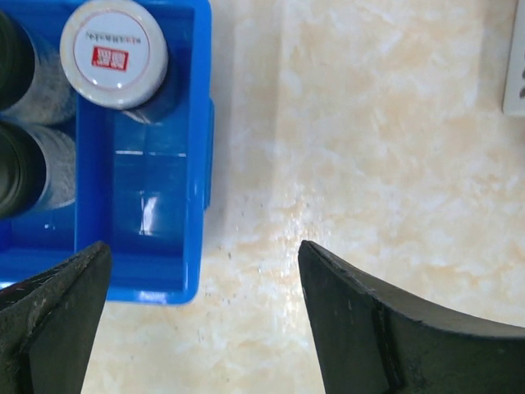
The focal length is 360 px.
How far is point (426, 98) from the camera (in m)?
0.30
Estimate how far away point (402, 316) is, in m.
0.07
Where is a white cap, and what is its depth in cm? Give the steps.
Position in the image: (113, 51)
Edge pixels: (61, 54), (167, 54)
Size in the image = 167 − 61 = 106 px
Physical size ≈ 6.1 cm
Depth = focal length × physical size / size in the image = 360 × 6.1 / 106 = 20.7 cm
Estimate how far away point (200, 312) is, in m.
0.32
